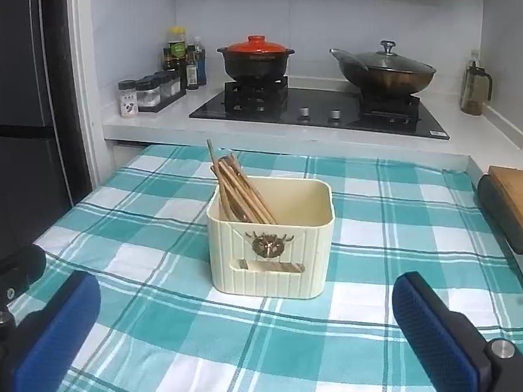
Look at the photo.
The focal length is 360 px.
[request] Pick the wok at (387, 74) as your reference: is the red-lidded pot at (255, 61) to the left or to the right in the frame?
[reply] Left
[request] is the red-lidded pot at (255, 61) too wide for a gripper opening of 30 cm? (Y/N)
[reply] N
